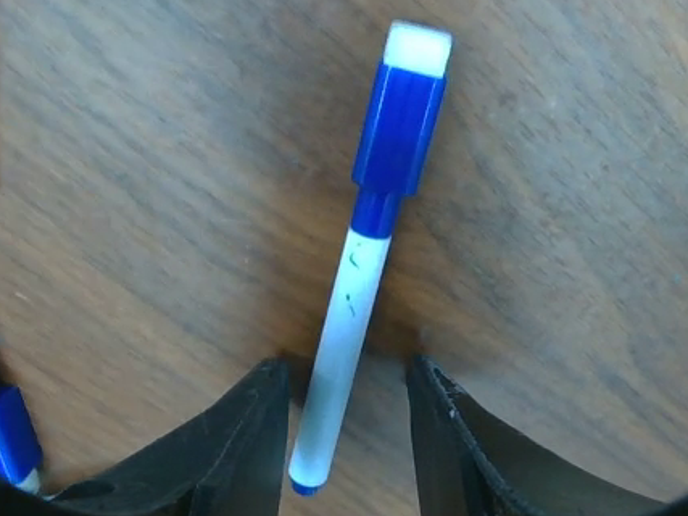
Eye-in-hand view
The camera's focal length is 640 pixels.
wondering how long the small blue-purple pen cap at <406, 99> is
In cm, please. 4.0
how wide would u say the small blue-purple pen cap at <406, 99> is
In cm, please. 1.2
